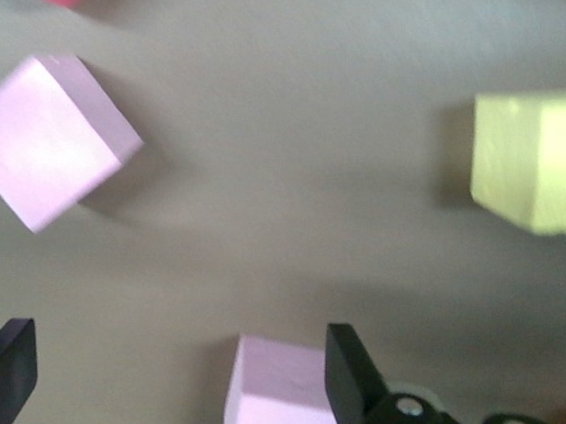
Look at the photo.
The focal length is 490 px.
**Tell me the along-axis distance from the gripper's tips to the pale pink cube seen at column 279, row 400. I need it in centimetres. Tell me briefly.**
9 cm more.

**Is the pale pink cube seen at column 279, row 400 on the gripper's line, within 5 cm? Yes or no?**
No.

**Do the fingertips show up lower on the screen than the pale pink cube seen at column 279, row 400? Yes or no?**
No.

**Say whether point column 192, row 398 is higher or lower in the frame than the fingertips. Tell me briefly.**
Point column 192, row 398 is lower in the frame.

